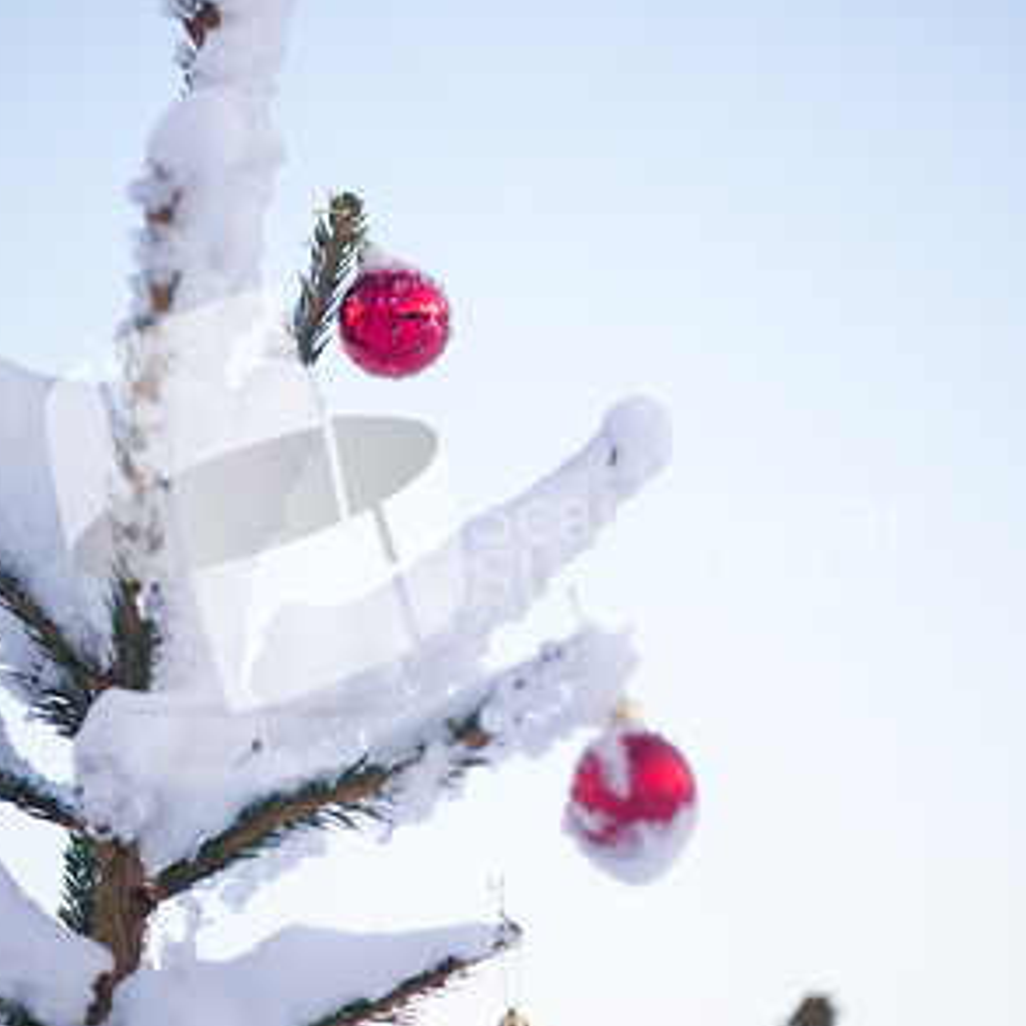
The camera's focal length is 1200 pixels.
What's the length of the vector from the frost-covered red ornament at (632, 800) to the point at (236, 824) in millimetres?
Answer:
238 mm
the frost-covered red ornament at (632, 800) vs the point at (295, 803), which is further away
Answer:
the point at (295, 803)
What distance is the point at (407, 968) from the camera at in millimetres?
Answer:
709 mm
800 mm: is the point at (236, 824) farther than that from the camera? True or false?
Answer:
false
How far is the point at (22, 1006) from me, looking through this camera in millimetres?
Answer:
636 mm
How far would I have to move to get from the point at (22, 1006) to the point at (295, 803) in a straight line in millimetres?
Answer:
189 mm
